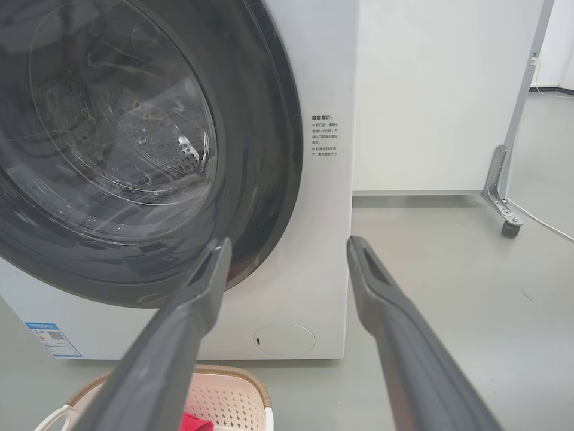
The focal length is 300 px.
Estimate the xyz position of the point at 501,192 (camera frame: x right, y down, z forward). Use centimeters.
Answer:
(74.3, -8.1, 98.5)

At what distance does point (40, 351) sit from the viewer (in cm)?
66.1

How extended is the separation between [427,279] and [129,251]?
68.7cm

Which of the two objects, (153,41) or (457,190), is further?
(457,190)

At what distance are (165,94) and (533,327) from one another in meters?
0.80

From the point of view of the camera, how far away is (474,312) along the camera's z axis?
25.07 inches

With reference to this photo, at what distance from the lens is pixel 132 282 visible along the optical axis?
41.3cm

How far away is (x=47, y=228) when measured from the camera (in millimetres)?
405

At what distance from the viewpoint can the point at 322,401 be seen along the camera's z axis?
0.49 m

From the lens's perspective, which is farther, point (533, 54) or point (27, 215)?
point (533, 54)

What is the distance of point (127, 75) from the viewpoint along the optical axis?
1.130 feet

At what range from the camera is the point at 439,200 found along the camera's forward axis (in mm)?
1127

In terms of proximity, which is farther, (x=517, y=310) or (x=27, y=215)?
(x=517, y=310)

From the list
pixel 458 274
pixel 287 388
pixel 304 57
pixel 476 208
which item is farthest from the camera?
pixel 476 208

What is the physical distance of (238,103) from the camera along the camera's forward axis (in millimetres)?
295

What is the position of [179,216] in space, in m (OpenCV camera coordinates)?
(-0.140, 0.002, 0.391)

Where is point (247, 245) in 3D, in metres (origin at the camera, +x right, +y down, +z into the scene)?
(-0.049, 0.037, 0.362)

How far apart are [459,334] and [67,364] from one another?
85.1 cm

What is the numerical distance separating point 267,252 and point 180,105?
19.6 centimetres

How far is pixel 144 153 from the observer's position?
0.39 m

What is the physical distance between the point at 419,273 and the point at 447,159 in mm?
416

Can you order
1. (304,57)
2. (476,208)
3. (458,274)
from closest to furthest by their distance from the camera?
(304,57) < (458,274) < (476,208)

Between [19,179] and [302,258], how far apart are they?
1.274ft
